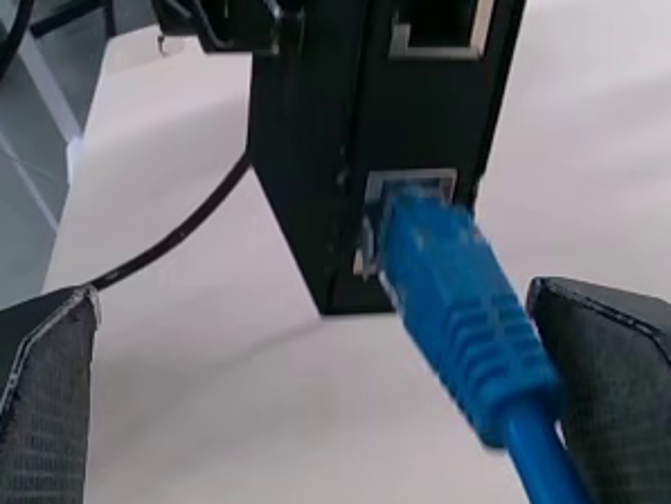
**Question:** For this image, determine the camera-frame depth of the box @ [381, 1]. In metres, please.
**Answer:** Roughly 0.102 m from the viewpoint.

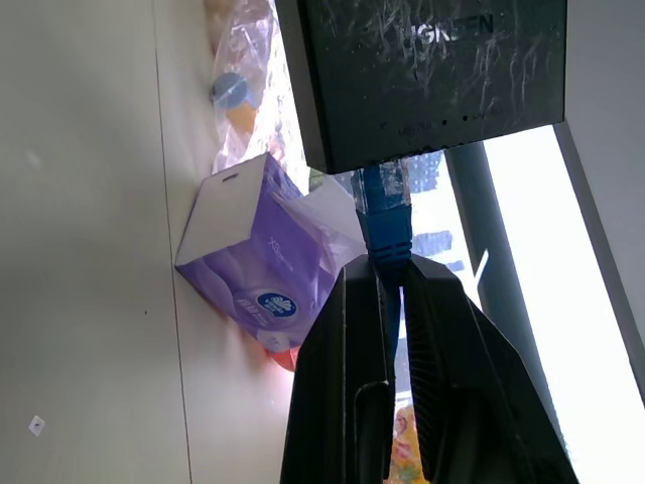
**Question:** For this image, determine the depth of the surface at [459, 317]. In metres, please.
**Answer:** Roughly 0.069 m from the viewpoint.

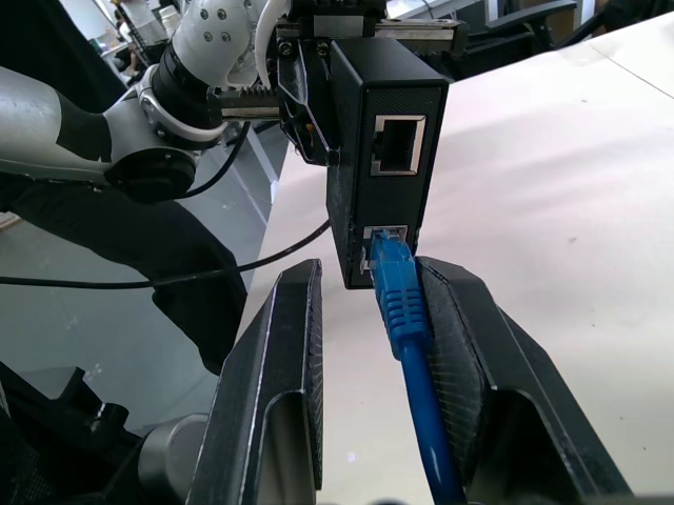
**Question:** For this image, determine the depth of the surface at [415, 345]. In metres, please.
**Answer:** Roughly 0.078 m from the viewpoint.

